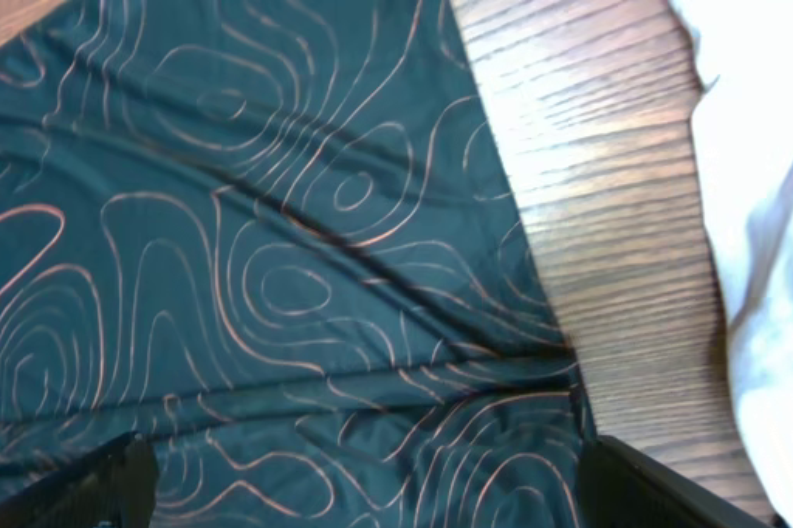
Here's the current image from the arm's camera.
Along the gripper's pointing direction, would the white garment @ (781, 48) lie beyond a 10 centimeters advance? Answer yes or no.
Yes
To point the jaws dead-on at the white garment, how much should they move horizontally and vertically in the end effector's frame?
Right by 17.7 centimeters, up by 7.1 centimeters
